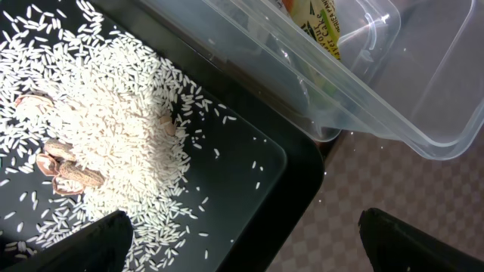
would 44 mm of forward travel leave the gripper short of the black tray at (251, 215)
Yes or no?
yes

How much do the fingers need to go left or right to get in line with the black tray at (251, 215)? Use mm. Tell me briefly.
7 mm right.

